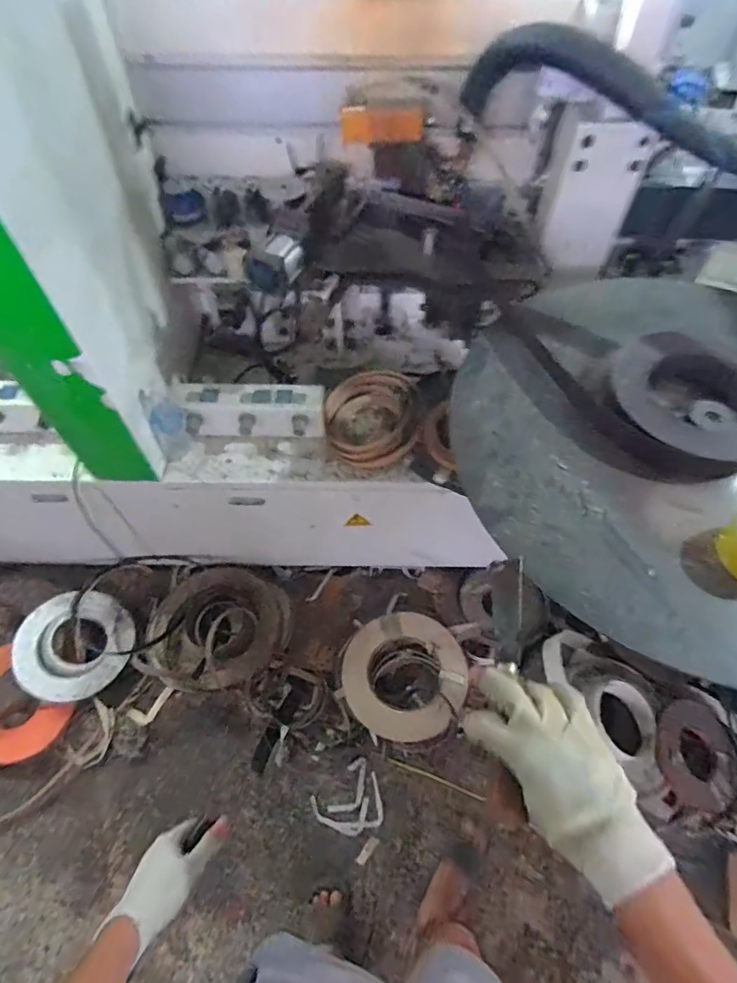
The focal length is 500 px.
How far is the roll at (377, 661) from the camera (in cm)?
145.3
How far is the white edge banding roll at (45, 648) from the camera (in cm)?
143.0
